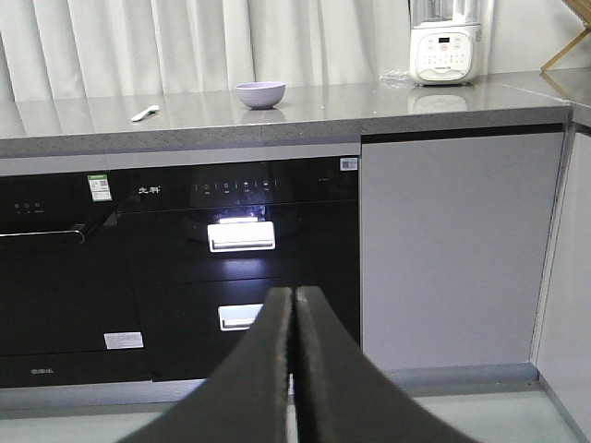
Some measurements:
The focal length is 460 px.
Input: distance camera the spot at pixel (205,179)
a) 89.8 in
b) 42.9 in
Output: b) 42.9 in
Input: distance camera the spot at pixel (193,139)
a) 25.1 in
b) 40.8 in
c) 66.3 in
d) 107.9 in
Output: b) 40.8 in
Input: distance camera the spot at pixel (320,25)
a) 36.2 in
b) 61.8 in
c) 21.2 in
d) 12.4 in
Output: b) 61.8 in
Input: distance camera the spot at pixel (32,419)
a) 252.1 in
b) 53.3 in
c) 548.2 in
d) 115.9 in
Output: b) 53.3 in
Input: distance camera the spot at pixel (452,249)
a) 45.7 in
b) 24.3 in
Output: a) 45.7 in
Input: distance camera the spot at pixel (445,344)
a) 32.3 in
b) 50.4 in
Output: b) 50.4 in
